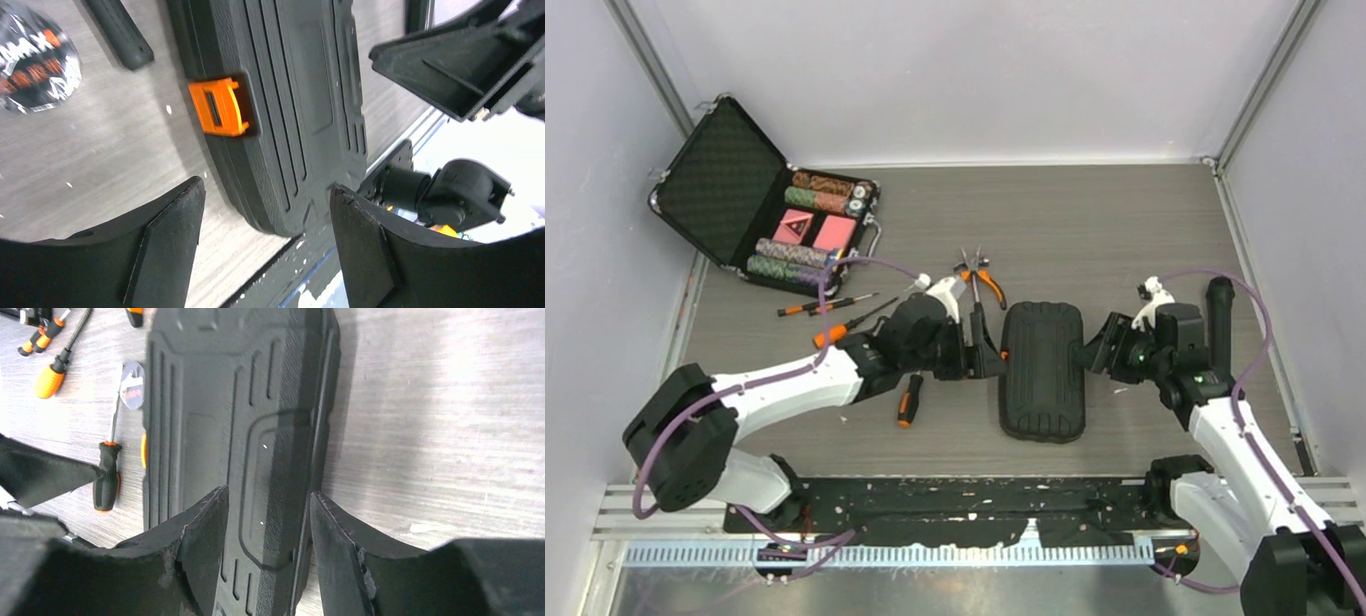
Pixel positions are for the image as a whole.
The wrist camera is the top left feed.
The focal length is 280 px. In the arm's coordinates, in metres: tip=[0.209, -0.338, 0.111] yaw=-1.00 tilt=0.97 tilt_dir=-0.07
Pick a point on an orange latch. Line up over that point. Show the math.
Orange latch: at (218, 107)
Spot straight below the gripper: (185, 163)
Offset right in the picture ≈ 0.003 m
Offset up in the picture ≈ 0.045 m
Picture right, in the arm's axes = (cos(yaw), sin(yaw)) = (cos(-1.00), sin(-1.00)) = (0.540, -0.841)
Picture up, in the arm's axes = (-sin(yaw), cos(yaw)) = (0.841, 0.540)
Move = offset right × picture right + offset up × picture up = 0.003 × (0.540, -0.841) + 0.045 × (0.841, 0.540) = (0.039, 0.022) m
New position = tip + move = (0.209, -0.338) + (0.039, 0.022) = (0.248, -0.316) m
Distance to move = √(0.039² + 0.022²) = 0.045 m
Lined up to begin with (within 0.02 m)? 0.045 ≥ 0.02, so no
